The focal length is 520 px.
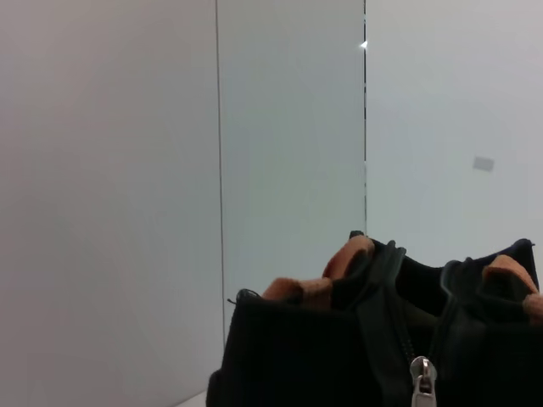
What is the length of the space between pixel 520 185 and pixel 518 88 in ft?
0.483

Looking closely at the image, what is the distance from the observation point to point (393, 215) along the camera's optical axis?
92.0 centimetres

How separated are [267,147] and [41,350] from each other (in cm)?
37.3

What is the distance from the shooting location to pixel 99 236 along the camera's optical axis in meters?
0.474

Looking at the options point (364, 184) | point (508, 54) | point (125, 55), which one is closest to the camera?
point (125, 55)

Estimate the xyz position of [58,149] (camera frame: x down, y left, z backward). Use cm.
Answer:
(-4.7, 17.3, -43.4)

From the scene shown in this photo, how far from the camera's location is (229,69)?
0.614 m

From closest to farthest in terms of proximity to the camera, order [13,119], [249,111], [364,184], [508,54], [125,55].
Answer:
[13,119], [125,55], [249,111], [508,54], [364,184]

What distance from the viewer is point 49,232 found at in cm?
43.2

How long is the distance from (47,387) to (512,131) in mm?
721

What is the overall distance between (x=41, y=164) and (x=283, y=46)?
0.396 meters

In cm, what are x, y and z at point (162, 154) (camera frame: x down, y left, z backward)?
(-5.3, 10.6, -53.2)

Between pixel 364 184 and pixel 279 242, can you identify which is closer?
pixel 279 242

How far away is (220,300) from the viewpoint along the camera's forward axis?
62.2 centimetres

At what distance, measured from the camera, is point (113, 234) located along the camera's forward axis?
485mm

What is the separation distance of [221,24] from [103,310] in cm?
34.4

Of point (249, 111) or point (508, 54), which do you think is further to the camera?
point (508, 54)

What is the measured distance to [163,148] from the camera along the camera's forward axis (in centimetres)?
53.3

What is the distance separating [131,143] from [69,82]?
81mm

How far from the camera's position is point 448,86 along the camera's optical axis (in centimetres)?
84.3

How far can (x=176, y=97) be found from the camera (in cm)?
54.6

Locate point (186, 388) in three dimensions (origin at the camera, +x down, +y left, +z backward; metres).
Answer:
(0.204, 0.088, -0.579)

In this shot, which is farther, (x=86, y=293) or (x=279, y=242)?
(x=279, y=242)
